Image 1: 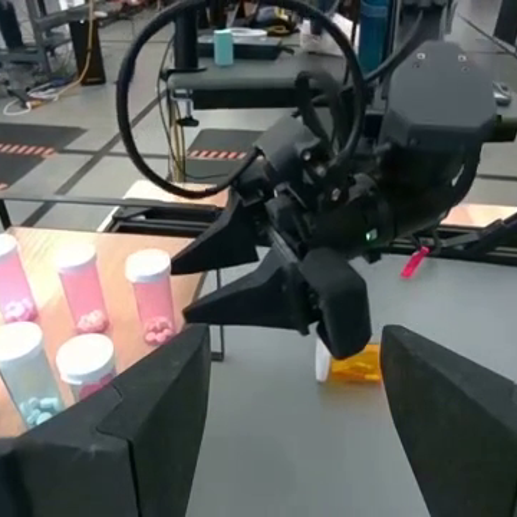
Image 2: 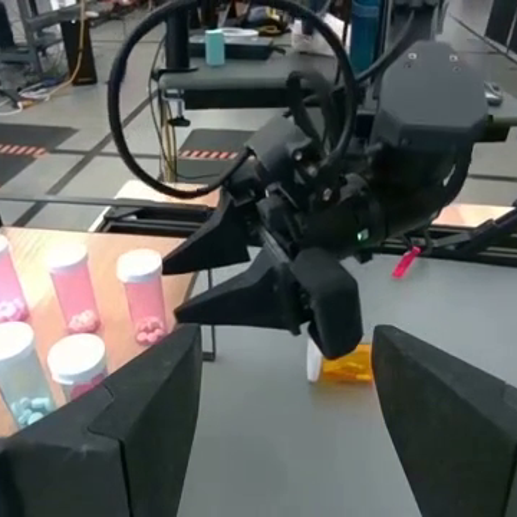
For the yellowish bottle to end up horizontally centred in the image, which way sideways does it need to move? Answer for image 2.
left

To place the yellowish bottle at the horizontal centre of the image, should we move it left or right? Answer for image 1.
left

